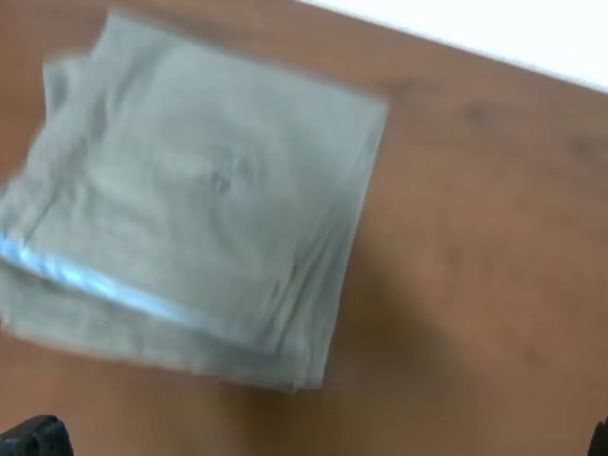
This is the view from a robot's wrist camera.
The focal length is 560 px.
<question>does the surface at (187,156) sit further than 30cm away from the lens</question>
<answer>yes</answer>
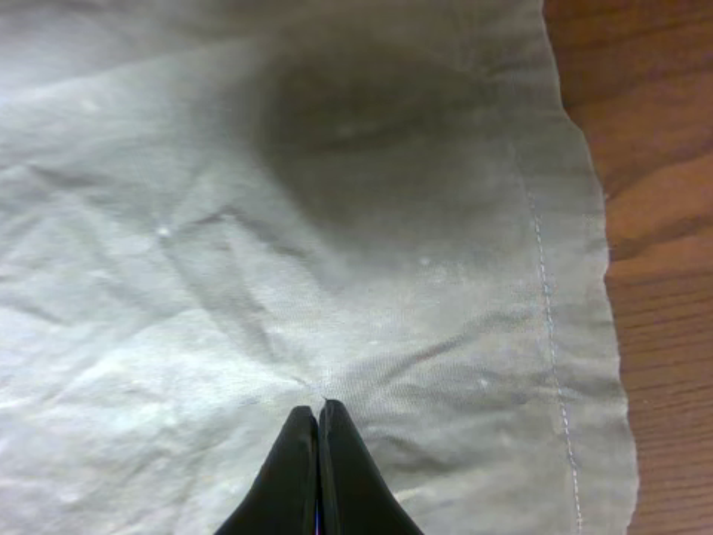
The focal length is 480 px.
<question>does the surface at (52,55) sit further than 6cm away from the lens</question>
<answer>yes</answer>
